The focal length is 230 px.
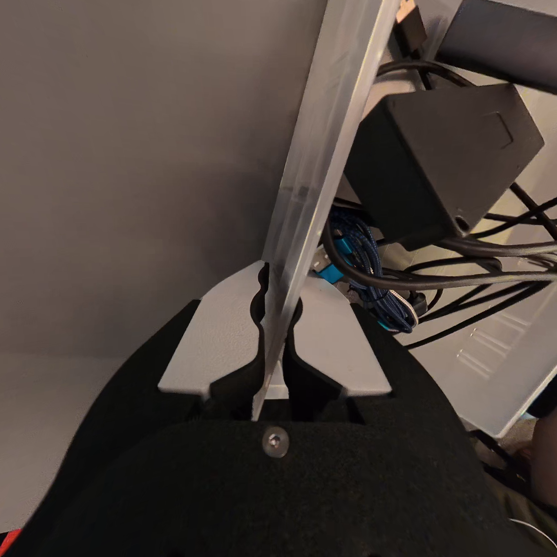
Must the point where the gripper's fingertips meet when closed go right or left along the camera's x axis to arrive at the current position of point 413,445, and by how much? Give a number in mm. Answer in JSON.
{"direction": "right", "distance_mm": 31}

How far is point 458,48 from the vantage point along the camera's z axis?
128mm

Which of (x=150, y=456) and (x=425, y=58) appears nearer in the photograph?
(x=150, y=456)

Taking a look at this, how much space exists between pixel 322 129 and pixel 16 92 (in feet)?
0.509

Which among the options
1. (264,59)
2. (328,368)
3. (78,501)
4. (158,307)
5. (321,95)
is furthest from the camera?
(158,307)

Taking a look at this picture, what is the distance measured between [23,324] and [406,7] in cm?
30.3

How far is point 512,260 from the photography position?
21.5cm

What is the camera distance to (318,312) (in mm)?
90

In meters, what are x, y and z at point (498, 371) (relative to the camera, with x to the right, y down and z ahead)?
(0.233, 0.098, 0.248)

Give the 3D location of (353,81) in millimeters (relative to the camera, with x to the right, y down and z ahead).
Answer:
(22, -59, 70)

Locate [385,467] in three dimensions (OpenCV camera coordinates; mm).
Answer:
(21, 37, 46)

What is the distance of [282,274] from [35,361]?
20.2 cm

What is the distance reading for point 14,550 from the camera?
0.039 metres

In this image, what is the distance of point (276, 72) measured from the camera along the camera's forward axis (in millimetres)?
140

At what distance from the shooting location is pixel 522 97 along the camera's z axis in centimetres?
18.0

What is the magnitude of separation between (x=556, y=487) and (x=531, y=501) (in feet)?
0.187

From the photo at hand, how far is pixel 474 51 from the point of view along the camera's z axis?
126 millimetres

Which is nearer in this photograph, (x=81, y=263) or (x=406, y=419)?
(x=406, y=419)

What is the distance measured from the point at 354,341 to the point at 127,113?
0.167 meters

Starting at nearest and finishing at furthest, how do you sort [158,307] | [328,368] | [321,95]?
[328,368]
[321,95]
[158,307]

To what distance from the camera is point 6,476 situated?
0.205 metres

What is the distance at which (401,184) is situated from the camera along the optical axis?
92mm

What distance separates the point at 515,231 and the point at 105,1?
0.359 m

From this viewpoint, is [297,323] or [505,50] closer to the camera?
[297,323]

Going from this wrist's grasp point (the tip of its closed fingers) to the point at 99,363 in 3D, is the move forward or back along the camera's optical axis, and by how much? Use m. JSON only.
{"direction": "forward", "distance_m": 0.041}

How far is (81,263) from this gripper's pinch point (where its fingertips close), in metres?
0.130

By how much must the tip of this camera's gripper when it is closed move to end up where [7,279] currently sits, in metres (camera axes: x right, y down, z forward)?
(-0.171, 0.009, 0.004)
